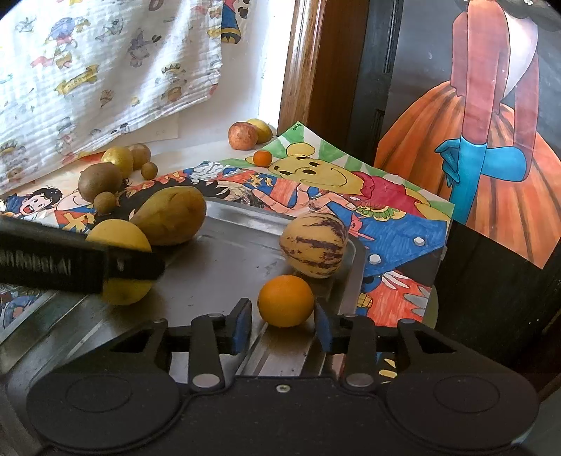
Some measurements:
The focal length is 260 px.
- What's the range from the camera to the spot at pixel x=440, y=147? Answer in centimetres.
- ~54.8 cm.
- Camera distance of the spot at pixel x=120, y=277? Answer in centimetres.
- ~13.4 cm.
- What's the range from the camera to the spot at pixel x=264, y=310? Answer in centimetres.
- ~13.8 cm.
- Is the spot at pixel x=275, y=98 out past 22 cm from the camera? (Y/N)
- Y.
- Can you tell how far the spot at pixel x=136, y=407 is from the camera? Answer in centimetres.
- ~4.1 cm.
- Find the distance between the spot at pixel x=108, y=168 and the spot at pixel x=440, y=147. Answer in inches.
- ~27.4 in.
